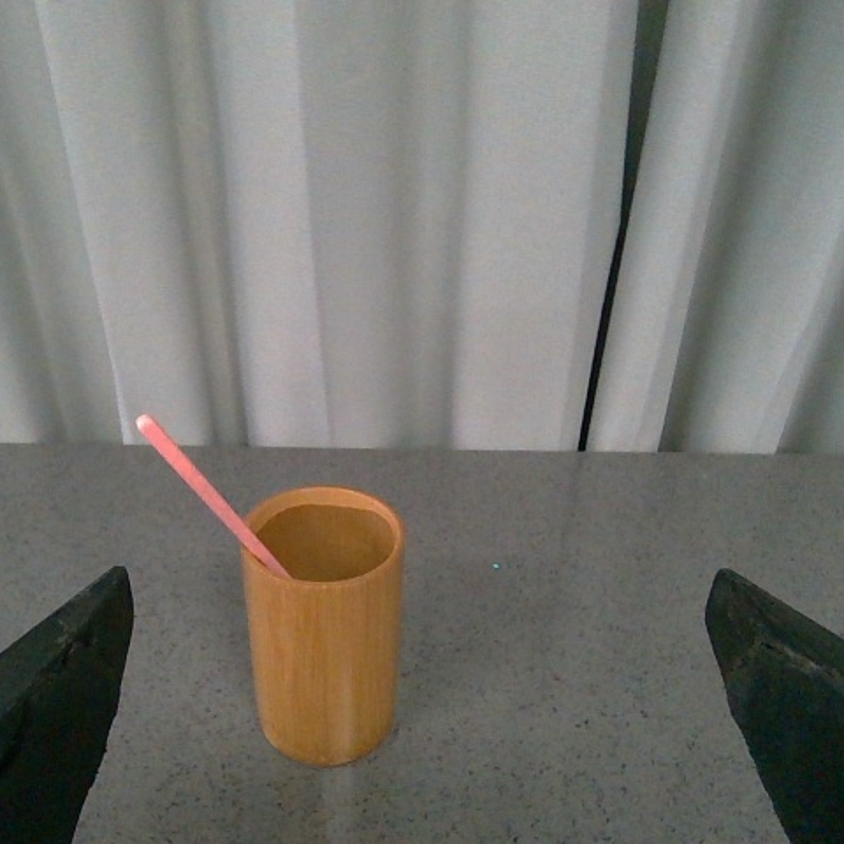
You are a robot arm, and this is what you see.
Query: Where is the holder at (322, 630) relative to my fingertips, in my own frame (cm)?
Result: 2.1 cm to the left, 17.0 cm down, 15.6 cm forward
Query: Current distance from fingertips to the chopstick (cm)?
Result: 21.2 cm
